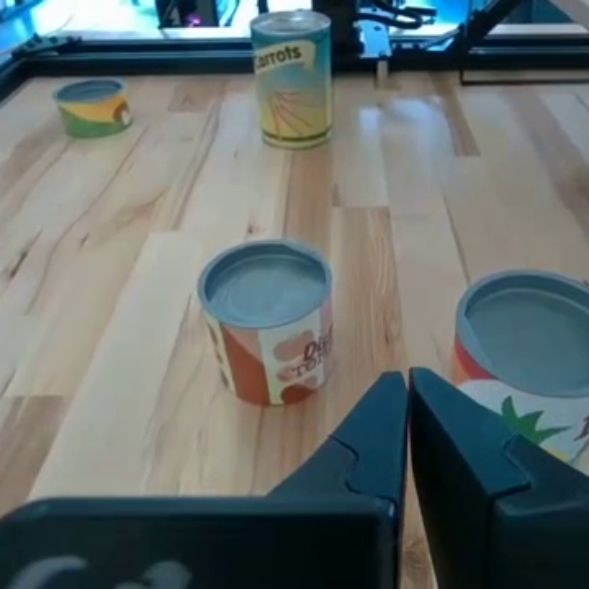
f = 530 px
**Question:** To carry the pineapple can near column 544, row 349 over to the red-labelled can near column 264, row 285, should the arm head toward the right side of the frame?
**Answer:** no

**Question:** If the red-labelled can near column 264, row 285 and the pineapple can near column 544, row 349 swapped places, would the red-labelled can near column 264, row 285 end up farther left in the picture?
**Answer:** no

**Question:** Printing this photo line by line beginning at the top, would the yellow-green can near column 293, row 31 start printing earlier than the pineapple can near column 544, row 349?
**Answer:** yes

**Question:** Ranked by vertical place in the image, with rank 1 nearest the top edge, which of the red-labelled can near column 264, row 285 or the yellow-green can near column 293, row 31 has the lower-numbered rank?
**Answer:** the yellow-green can

